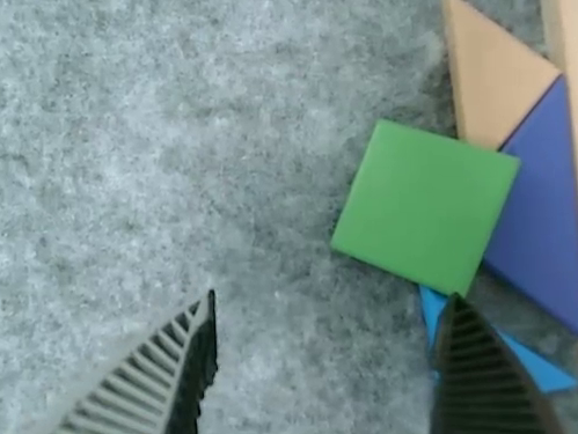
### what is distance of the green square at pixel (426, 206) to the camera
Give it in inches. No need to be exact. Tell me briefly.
The range from the camera to the green square at pixel (426, 206) is 5 inches.

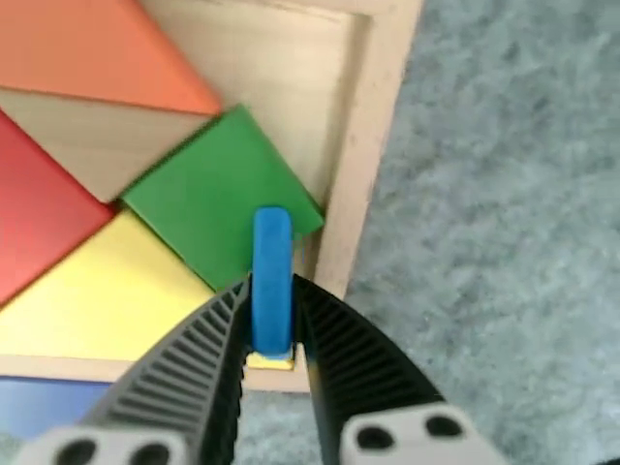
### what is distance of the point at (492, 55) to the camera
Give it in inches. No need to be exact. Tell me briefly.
The range from the camera to the point at (492, 55) is 4 inches.

